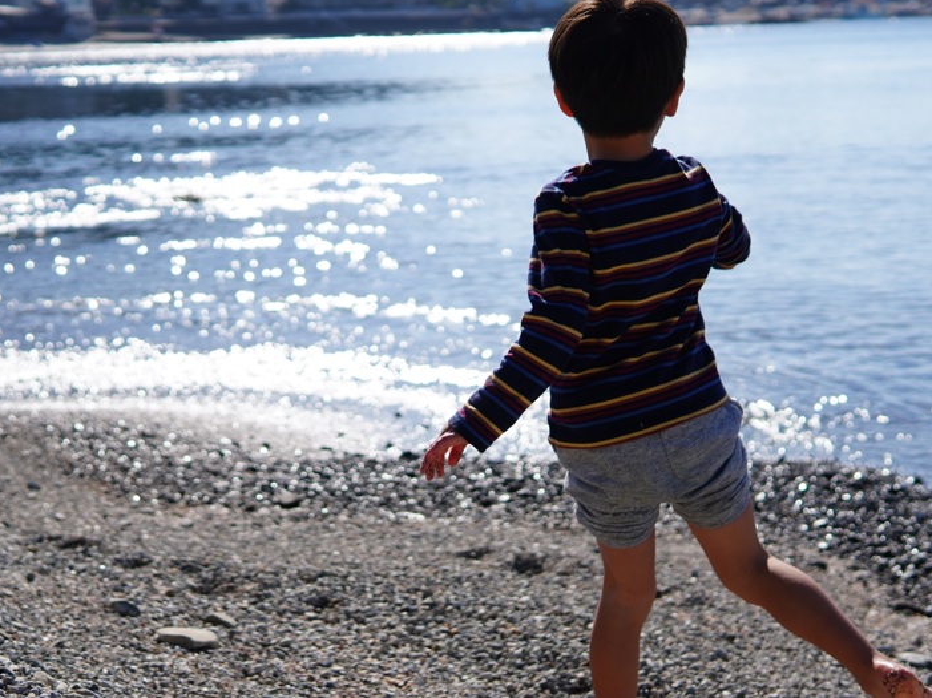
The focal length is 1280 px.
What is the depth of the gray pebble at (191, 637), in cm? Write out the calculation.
Endpoints: (156, 638), (220, 640)
Physical size ~ 20.9 cm
Size in pixels = sqrt((220 - 156)**2 + (640 - 638)**2) = 64 px
Distance = focal length * physical size / size in pixels = 1280 * 20.9 / 64 = 418.0 cm
